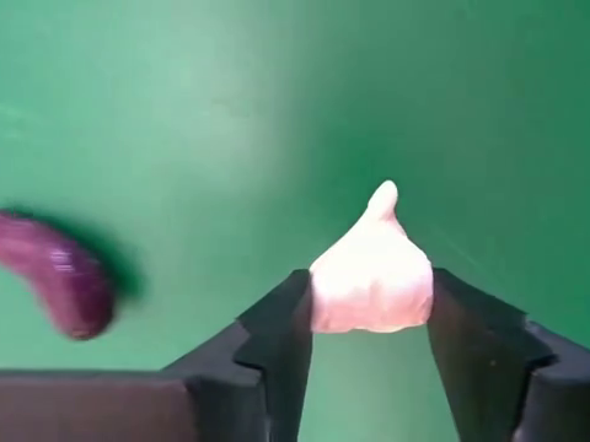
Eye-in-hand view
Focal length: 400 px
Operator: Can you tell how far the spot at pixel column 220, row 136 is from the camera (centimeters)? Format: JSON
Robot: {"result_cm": 13.8}
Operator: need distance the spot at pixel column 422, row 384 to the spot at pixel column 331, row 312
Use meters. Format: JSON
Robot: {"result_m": 0.088}
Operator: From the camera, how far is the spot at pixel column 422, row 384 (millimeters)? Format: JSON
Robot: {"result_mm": 158}
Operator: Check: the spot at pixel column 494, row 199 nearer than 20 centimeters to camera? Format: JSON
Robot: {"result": true}
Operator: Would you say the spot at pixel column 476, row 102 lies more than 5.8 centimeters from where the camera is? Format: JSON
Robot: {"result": true}
